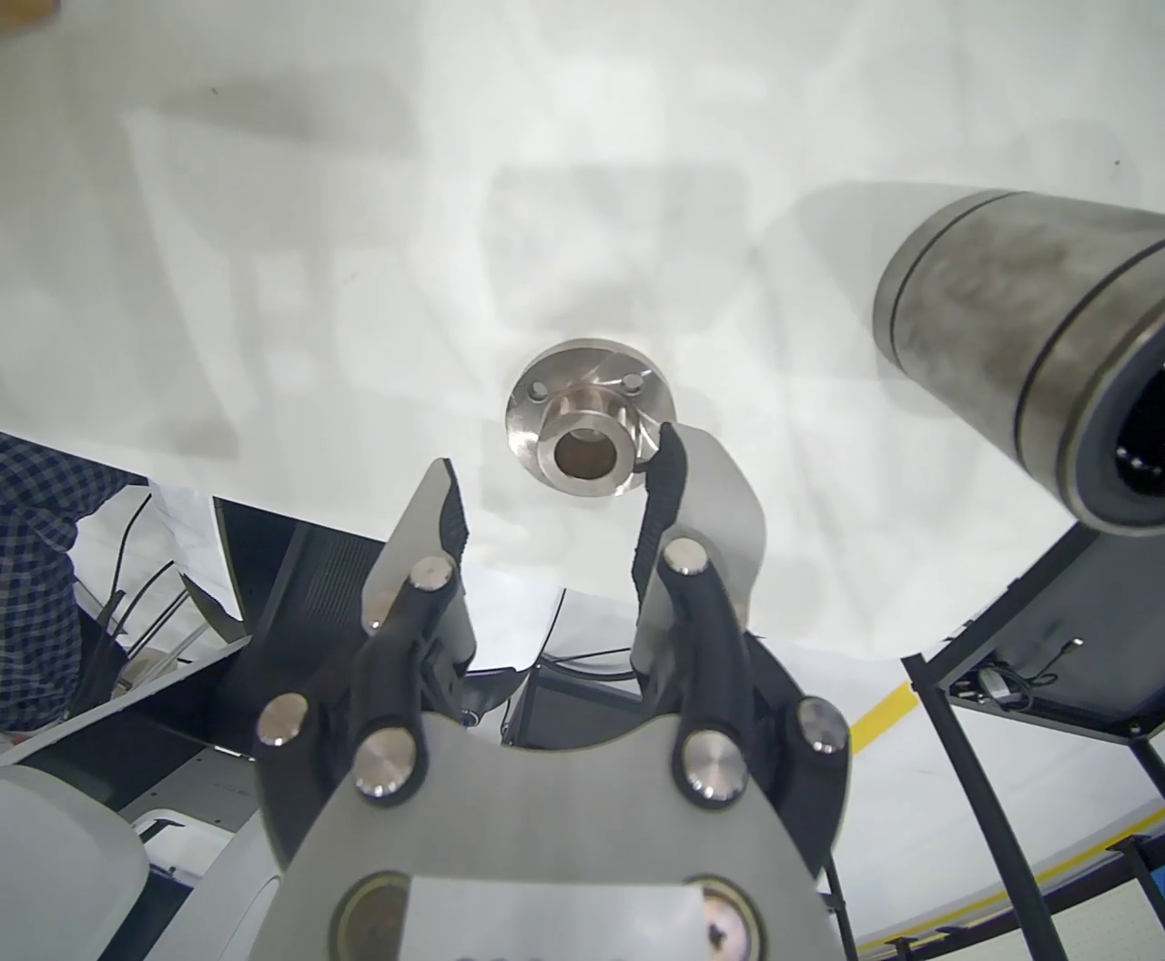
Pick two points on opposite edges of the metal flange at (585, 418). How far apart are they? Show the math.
Actual size ≈ 4.7 cm
Endpoints: (548, 485), (627, 347)
Size in pixels = √((627 − 548)² + (485 − 347)²) = 159 px
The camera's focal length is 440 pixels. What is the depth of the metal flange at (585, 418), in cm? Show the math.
Depth = focal length × actual size ÷ size in pixels = 440 × 4.7 ÷ 159 = 13.0 cm
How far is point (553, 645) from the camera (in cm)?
113.9
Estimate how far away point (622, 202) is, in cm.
11.1
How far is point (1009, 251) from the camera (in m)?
0.074
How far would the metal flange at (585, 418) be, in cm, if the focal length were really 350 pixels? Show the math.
Depth = focal length × actual size ÷ size in pixels = 350 × 4.7 ÷ 159 = 10.3 cm
